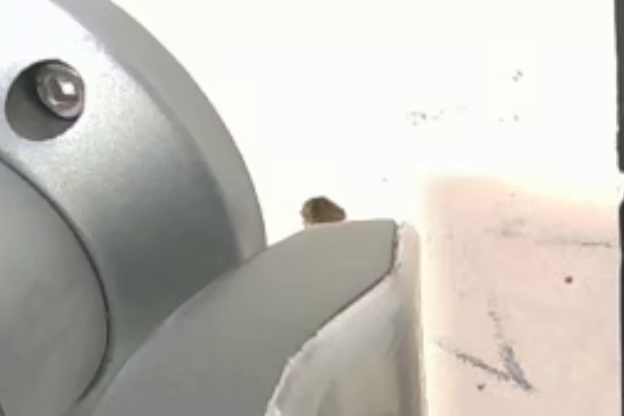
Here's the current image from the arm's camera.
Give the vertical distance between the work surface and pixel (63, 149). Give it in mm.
19 mm
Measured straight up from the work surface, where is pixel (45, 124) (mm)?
17 mm
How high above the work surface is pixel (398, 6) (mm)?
0 mm
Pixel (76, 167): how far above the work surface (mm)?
19 mm
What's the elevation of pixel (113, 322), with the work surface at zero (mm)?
23 mm
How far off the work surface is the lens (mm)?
143 mm
